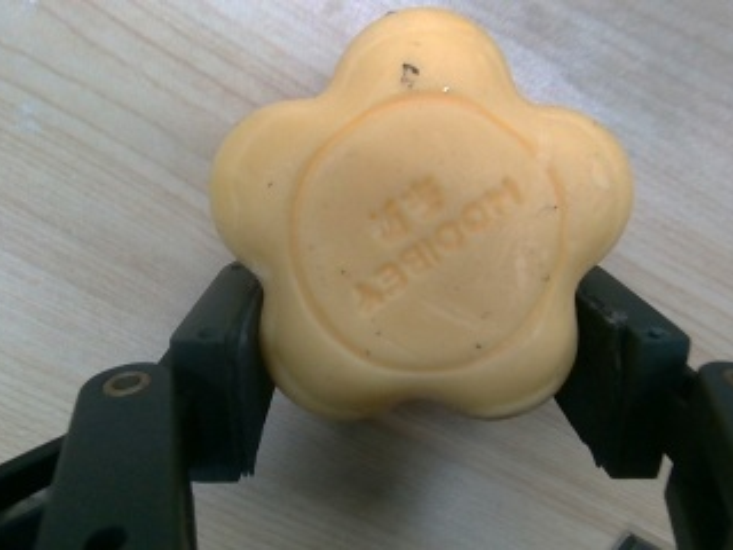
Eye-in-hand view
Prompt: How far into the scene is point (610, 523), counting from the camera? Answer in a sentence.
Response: The depth is 5.0 inches.

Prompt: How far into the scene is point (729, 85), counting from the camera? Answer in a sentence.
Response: The depth is 4.1 inches.

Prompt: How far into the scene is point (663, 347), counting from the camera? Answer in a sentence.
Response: The depth is 2.7 inches.

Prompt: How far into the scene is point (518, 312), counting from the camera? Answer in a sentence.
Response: The depth is 2.8 inches.

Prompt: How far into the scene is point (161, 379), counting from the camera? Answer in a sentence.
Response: The depth is 2.7 inches.

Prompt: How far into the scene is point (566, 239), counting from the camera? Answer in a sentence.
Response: The depth is 2.8 inches.

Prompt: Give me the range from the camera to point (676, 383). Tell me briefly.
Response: 2.8 inches, roughly.

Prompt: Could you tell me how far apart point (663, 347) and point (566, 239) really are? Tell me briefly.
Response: Somewhere around 0.8 inches.

